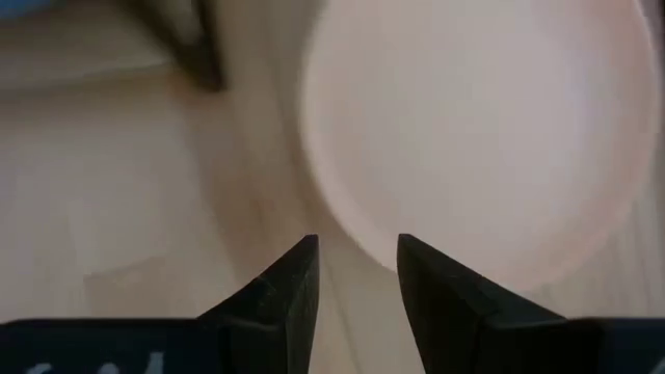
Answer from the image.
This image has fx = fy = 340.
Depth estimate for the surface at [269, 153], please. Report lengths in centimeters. Approximately 17.3 centimeters.
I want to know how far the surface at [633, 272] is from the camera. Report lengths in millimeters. Approximately 221 millimeters.
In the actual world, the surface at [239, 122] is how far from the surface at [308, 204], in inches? I get 2.1 inches.
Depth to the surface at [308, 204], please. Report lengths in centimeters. Maybe 17.8 centimeters.
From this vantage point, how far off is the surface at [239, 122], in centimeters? The depth is 17.0 centimeters.
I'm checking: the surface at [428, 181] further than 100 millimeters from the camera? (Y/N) Y.
